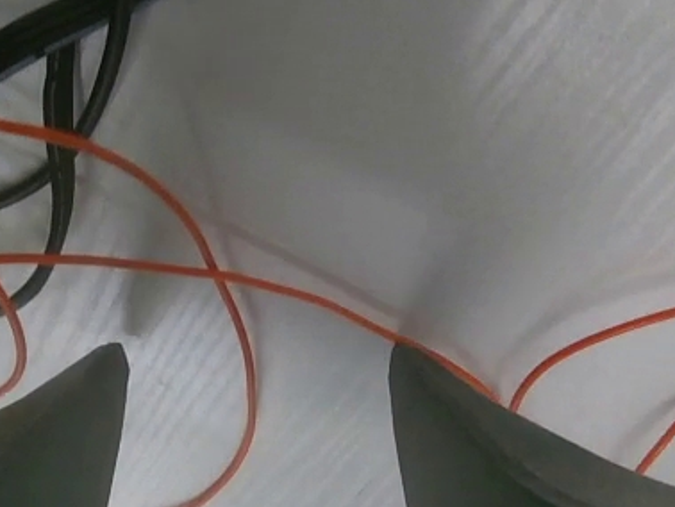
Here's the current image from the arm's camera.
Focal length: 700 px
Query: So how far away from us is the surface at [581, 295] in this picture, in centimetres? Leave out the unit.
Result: 15.3
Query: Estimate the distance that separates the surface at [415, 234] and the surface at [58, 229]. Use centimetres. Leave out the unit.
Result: 7.2
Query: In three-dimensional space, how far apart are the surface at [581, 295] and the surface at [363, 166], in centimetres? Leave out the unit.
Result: 5.6
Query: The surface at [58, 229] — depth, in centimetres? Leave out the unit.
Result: 13.4
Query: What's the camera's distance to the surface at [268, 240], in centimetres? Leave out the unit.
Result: 14.3
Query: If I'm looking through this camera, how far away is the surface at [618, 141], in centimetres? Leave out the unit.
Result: 13.6
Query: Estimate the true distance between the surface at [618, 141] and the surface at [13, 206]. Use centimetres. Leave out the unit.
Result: 11.9
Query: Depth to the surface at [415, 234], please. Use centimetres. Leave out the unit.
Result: 14.4
